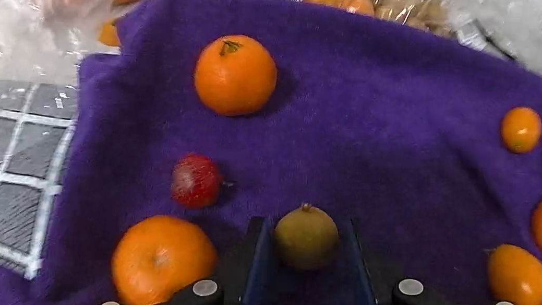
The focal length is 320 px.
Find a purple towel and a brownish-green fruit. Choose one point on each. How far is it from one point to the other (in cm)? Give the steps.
Purple towel: at (380, 123), depth ≈ 19.1 cm
Brownish-green fruit: at (304, 234), depth ≈ 11.7 cm
Offset across the image ≈ 6.5 cm
Depth offset = 19.1 - 11.7 = 7.4 cm
Total distance = sqrt(offset across the image^2 + depth offset^2) = sqrt(6.5^2 + 7.4^2) = 9.8 cm
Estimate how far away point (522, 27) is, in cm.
28.3
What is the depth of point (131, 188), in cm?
12.8
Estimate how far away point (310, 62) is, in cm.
20.1
